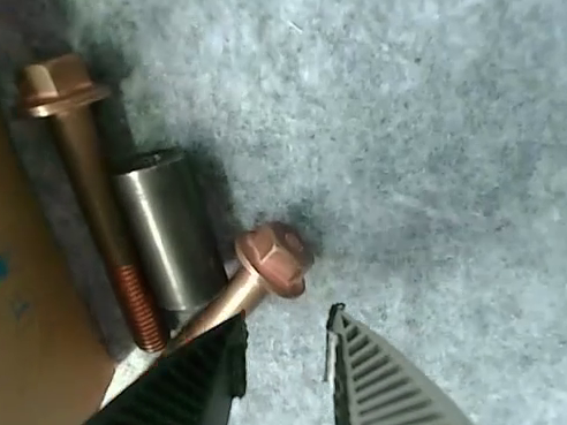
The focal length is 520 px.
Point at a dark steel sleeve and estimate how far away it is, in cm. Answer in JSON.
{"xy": [156, 188], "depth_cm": 11.1}
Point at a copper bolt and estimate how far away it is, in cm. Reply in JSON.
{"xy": [59, 90], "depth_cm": 10.4}
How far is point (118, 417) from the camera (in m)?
0.090
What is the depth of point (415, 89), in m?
0.118
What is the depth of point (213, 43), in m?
0.114
